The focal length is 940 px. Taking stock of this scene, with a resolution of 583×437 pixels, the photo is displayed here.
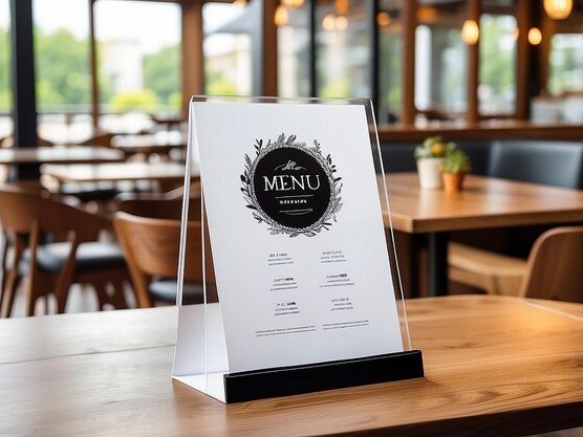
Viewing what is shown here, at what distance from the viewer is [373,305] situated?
42.7 inches

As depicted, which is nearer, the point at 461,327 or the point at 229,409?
the point at 229,409

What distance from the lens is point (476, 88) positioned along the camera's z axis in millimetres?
9865

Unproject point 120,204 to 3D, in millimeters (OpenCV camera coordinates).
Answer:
(-623, -50, 3416)

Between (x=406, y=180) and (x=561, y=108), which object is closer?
(x=406, y=180)

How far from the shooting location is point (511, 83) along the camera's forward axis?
1330 centimetres

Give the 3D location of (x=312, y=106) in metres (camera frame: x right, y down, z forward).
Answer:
(0.03, -0.14, 1.14)

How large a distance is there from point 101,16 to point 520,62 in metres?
5.37

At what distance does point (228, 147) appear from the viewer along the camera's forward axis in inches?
41.5

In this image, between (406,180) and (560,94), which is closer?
(406,180)

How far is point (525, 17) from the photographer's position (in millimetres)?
12427

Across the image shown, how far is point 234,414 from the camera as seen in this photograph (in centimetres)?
93

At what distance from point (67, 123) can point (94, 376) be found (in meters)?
12.0

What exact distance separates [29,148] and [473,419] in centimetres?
608

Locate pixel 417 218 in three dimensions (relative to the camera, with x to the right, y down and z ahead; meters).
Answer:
(0.37, 0.00, 2.78)

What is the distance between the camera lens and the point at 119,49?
41.9ft

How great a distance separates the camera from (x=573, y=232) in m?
2.49

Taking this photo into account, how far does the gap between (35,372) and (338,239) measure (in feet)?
1.24

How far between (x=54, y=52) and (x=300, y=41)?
339 cm

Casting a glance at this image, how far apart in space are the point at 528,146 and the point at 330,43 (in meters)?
8.57

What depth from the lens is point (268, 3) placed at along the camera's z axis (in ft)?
24.8

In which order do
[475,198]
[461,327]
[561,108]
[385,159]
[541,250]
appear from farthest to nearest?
[561,108] → [385,159] → [475,198] → [541,250] → [461,327]

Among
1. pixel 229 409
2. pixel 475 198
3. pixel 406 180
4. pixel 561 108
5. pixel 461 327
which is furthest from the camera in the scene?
pixel 561 108
